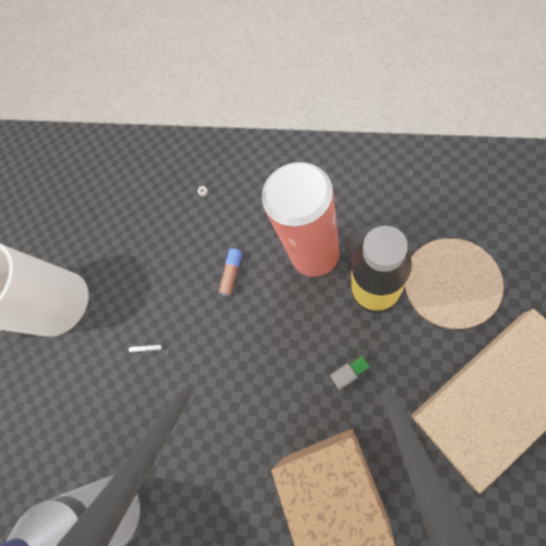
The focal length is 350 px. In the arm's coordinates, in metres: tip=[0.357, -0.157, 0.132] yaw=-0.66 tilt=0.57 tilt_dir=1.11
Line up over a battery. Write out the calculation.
Battery: pixel (230, 272)
Spot straight below the gripper: (324, 387)
Offset right in the picture ≈ -0.099 m
Offset up in the picture ≈ 0.117 m
Picture right, in the arm's axes = (cos(yaw), sin(yaw)) = (cos(-0.66), sin(-0.66)) = (0.790, -0.613)
Picture up, in the arm's axes = (-sin(yaw), cos(yaw)) = (0.613, 0.790)
Move = offset right × picture right + offset up × picture up = -0.099 × (0.790, -0.613) + 0.117 × (0.613, 0.790) = (-0.006, 0.153) m
Goal = tip + move = (0.357, -0.157) + (-0.006, 0.153) = (0.351, -0.004) m
Length of the move = √((-0.006)² + 0.153²) = 0.153 m
Already lined up (within 0.02 m)? 0.153 ≥ 0.02, so no
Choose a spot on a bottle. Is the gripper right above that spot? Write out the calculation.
Bottle: pixel (380, 269)
Spot straight below the gripper: (324, 387)
Offset right in the picture ≈ 0.051 m
Offset up in the picture ≈ 0.081 m
Picture right, in the arm's axes = (cos(yaw), sin(yaw)) = (cos(-0.66), sin(-0.66)) = (0.790, -0.613)
Picture up, in the arm's axes = (-sin(yaw), cos(yaw)) = (0.613, 0.790)
Move = offset right × picture right + offset up × picture up = 0.051 × (0.790, -0.613) + 0.081 × (0.613, 0.790) = (0.090, 0.033) m
Goal = tip + move = (0.357, -0.157) + (0.090, 0.033) = (0.447, -0.124) m
Length of the move = √(0.090² + 0.033²) = 0.096 m
Lined up (within 0.02 m)? 0.096 ≥ 0.02, so no
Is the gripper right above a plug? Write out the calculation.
Plug: pixel (348, 372)
Spot straight below the gripper: (324, 387)
Offset right in the picture ≈ 0.024 m
Offset up in the picture ≈ 0.013 m
Picture right, in the arm's axes = (cos(yaw), sin(yaw)) = (cos(-0.66), sin(-0.66)) = (0.790, -0.613)
Picture up, in the arm's axes = (-sin(yaw), cos(yaw)) = (0.613, 0.790)
Move = offset right × picture right + offset up × picture up = 0.024 × (0.790, -0.613) + 0.013 × (0.613, 0.790) = (0.027, -0.004) m
Goal = tip + move = (0.357, -0.157) + (0.027, -0.004) = (0.384, -0.161) m
Length of the move = √(0.027² + (-0.004)²) = 0.027 m
Lined up (within 0.02 m)? 0.027 ≥ 0.02, so no
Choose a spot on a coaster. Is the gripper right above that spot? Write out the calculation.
Coaster: pixel (454, 283)
Spot straight below the gripper: (324, 387)
Offset right in the picture ≈ 0.132 m
Offset up in the picture ≈ 0.100 m
Picture right, in the arm's axes = (cos(yaw), sin(yaw)) = (cos(-0.66), sin(-0.66)) = (0.790, -0.613)
Picture up, in the arm's axes = (-sin(yaw), cos(yaw)) = (0.613, 0.790)
Move = offset right × picture right + offset up × picture up = 0.132 × (0.790, -0.613) + 0.100 × (0.613, 0.790) = (0.166, -0.002) m
Goal = tip + move = (0.357, -0.157) + (0.166, -0.002) = (0.523, -0.159) m
Length of the move = √(0.166² + (-0.002)²) = 0.166 m
Lined up (within 0.02 m)? 0.166 ≥ 0.02, so no
